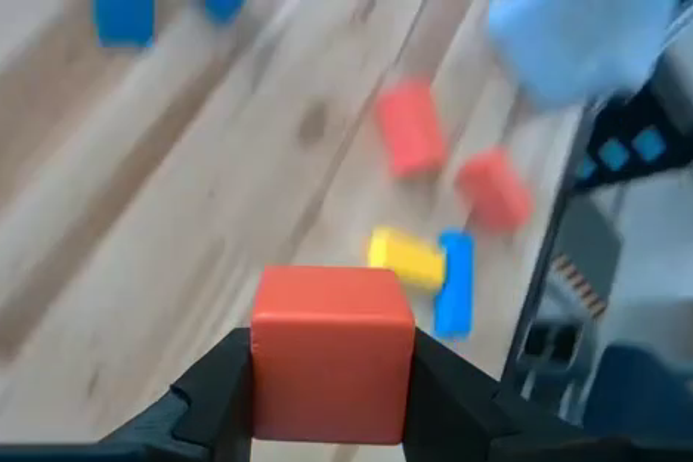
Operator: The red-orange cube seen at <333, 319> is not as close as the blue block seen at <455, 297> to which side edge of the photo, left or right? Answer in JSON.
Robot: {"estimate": "right"}
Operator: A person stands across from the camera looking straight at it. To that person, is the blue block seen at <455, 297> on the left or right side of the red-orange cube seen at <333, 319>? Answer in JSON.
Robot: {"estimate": "left"}
